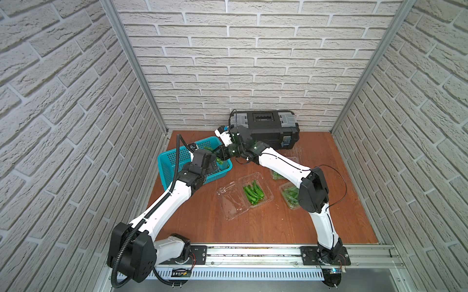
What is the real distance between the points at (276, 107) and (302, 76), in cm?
23.7
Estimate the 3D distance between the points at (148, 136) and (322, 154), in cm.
107.8
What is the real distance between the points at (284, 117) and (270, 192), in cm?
45.6
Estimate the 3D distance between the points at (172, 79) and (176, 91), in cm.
7.4
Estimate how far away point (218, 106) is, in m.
1.131
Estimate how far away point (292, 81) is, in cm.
99.6
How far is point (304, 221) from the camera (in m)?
0.857
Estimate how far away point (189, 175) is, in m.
0.588
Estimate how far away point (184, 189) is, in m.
0.538
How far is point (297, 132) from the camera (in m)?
1.018
